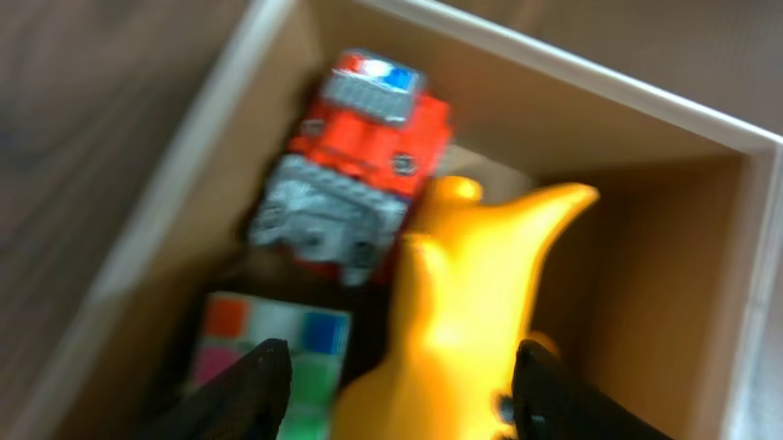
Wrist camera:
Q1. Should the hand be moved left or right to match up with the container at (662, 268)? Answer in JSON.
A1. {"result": "right"}

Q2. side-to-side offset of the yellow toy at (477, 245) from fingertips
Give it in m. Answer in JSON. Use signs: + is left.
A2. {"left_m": -0.030}

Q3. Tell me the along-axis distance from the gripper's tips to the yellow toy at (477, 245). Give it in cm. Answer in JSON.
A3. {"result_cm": 5.2}

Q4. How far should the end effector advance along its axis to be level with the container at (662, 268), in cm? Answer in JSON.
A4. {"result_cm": 7.2}

